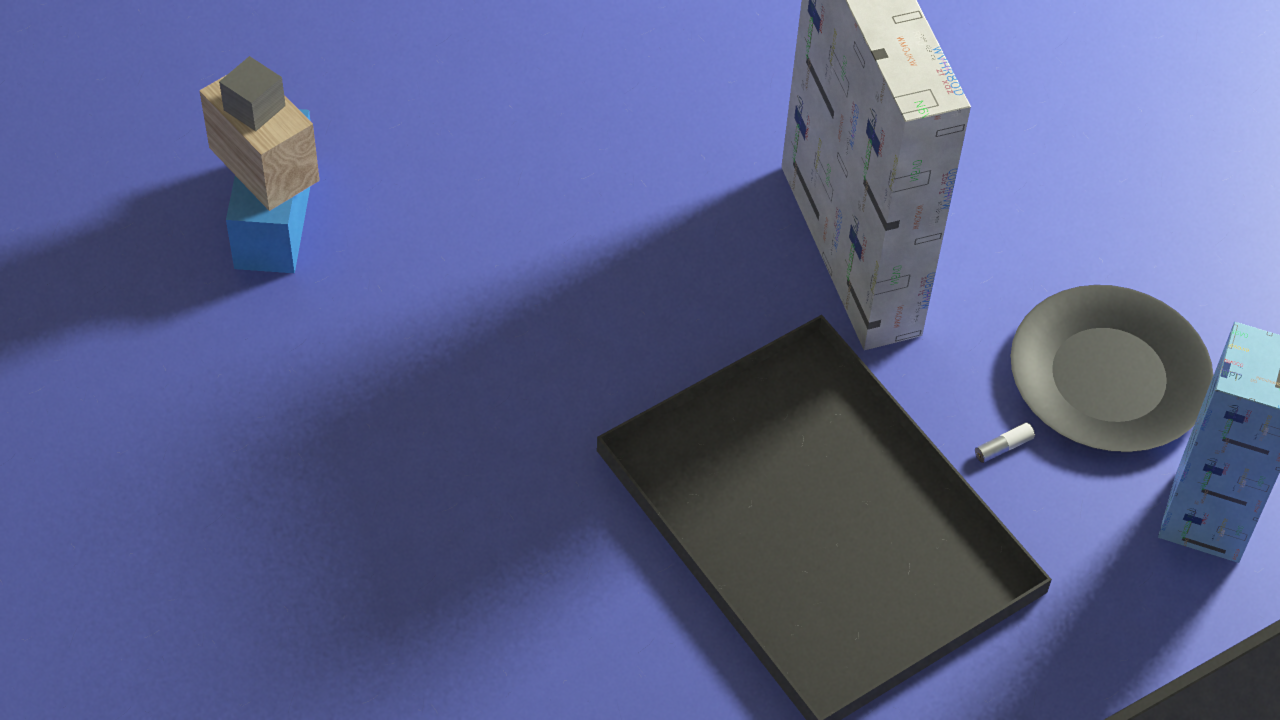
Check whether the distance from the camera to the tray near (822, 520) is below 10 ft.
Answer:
Yes.
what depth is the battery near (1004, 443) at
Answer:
Approximately 6.7 ft.
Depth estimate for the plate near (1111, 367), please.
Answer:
Approximately 6.9 ft.
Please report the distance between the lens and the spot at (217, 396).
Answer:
Approximately 6.8 ft.
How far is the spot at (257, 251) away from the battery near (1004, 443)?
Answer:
Approximately 2.1 ft.
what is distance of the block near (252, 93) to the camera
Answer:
Approximately 6.6 ft.
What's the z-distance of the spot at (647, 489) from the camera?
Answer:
Approximately 6.7 ft.
